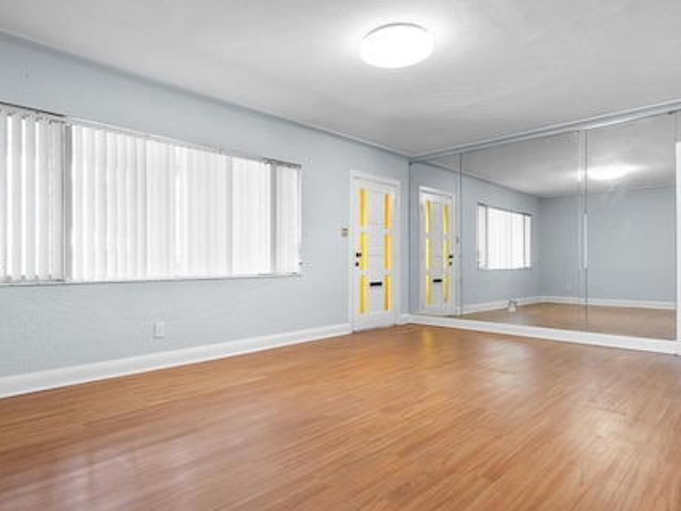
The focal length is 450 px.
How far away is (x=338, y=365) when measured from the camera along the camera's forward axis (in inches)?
162

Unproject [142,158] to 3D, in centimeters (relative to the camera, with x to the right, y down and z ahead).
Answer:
(-174, -85, 400)

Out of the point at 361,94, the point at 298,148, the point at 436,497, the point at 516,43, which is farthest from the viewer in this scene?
the point at 298,148

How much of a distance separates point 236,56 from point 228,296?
2.25 metres

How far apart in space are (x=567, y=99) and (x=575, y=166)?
7.62 ft

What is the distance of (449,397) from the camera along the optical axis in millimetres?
3107

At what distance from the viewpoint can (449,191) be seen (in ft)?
24.3

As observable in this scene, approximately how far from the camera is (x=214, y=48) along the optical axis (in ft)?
11.3

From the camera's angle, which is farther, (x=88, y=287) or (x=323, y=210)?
(x=323, y=210)

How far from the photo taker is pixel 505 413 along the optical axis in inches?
109

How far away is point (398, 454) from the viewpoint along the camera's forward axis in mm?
2190

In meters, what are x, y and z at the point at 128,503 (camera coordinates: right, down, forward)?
(-0.84, 0.99, 1.77)

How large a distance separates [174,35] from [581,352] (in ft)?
15.7

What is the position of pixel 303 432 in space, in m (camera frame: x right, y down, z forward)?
(-0.21, 1.00, 2.50)

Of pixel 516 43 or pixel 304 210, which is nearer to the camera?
pixel 516 43

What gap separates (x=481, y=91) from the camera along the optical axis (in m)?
4.30

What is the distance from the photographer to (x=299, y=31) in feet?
10.5

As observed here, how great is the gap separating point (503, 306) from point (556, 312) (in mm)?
1024

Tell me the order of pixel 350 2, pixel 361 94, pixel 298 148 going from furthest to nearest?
pixel 298 148 > pixel 361 94 > pixel 350 2

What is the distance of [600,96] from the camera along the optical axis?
436cm

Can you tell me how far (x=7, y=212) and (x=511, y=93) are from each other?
14.4 ft

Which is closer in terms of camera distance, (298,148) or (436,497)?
(436,497)

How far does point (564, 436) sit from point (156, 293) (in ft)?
11.1
